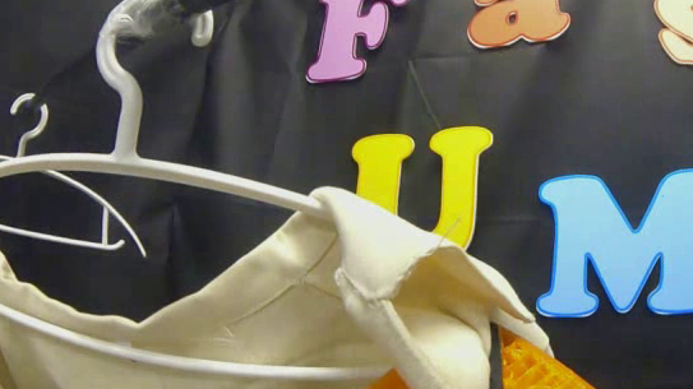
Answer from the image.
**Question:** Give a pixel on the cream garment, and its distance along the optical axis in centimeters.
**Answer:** (262, 348), 18.0 centimetres

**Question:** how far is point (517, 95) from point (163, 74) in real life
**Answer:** Roughly 120.5 centimetres

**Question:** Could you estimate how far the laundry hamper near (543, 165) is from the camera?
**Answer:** Not visible

